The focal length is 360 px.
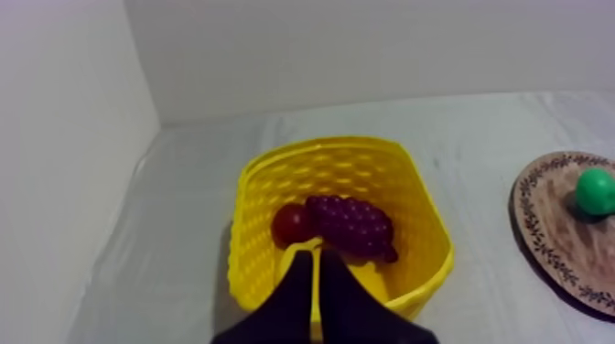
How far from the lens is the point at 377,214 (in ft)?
1.279

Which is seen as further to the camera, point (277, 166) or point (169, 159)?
point (169, 159)

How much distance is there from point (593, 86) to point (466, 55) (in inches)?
14.64

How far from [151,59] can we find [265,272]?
505 mm

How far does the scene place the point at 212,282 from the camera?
1.322 ft

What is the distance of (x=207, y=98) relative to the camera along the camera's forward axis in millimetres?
681

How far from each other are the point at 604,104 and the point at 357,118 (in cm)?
57.3

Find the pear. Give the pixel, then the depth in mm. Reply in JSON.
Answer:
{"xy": [596, 190], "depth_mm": 356}

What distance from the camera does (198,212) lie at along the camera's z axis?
503 mm

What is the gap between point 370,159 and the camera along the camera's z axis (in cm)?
40.5

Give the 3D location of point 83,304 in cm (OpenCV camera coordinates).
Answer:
(-30.6, 17.7, 39.1)

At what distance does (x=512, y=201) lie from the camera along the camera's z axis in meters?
0.422

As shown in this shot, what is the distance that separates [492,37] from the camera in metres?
0.595

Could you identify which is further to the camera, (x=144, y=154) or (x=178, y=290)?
(x=144, y=154)

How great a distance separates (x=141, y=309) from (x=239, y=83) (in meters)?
0.452

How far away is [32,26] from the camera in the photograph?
33.2 cm

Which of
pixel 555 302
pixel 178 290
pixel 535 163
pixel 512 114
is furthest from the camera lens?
pixel 512 114

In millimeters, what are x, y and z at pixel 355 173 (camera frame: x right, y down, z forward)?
(57, -2, 419)
